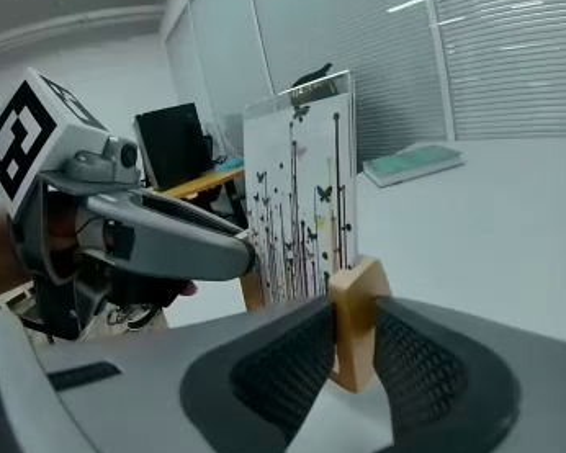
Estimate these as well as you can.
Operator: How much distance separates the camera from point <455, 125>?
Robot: About 725 millimeters.
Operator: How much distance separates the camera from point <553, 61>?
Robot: About 341 millimeters.
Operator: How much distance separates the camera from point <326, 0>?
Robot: About 896 millimeters.
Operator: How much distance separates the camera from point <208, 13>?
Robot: About 1765 millimeters.
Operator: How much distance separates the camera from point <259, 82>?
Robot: About 1602 millimeters.
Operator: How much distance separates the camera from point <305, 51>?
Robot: About 1159 millimeters.
